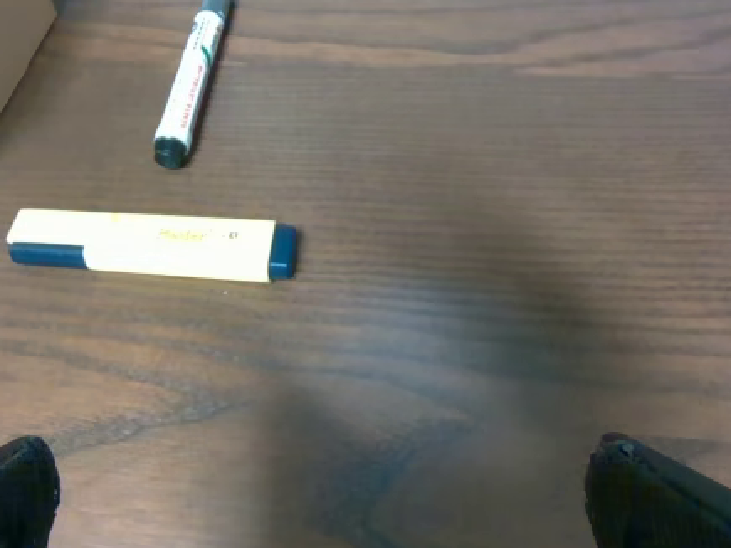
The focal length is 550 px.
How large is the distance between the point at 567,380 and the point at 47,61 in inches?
11.85

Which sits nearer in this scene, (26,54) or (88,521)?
(88,521)

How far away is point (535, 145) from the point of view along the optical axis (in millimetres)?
258

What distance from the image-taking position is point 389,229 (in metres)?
0.231

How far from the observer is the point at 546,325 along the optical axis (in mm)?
210

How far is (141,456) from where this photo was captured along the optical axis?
0.587ft

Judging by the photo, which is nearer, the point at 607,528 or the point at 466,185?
the point at 607,528

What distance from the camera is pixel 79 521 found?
167mm

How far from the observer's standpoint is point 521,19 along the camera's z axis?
30.6 cm

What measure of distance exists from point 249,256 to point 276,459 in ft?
0.248

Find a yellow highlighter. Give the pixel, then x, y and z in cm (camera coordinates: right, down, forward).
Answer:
(150, 247), at (-8.5, -1.0, 20.8)

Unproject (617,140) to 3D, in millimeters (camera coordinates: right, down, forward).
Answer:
(115, -61, 260)

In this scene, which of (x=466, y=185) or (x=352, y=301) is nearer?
(x=352, y=301)

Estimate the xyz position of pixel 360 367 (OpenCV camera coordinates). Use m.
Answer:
(-0.002, 0.034, 0.199)

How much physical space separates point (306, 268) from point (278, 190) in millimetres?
43

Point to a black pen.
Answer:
[194, 73]

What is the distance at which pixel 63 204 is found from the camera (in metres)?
0.234

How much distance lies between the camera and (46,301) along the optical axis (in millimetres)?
208

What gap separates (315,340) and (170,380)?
55 millimetres
